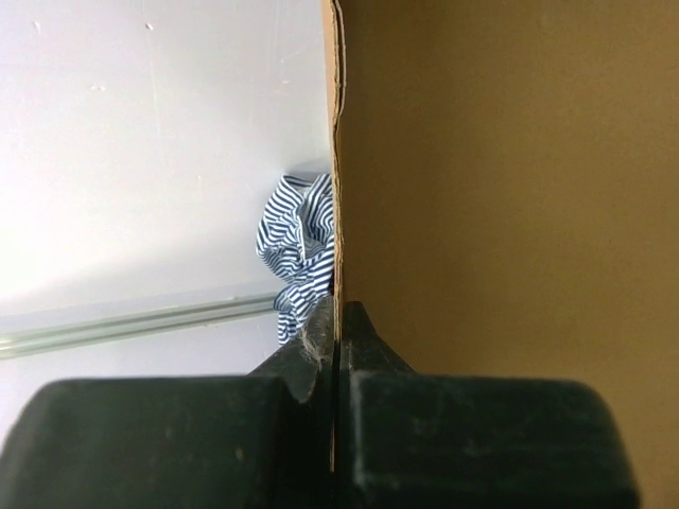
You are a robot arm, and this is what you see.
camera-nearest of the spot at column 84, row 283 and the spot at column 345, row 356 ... the spot at column 345, row 356
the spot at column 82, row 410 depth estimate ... 33mm
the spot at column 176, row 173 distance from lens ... 563mm
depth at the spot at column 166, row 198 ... 585mm
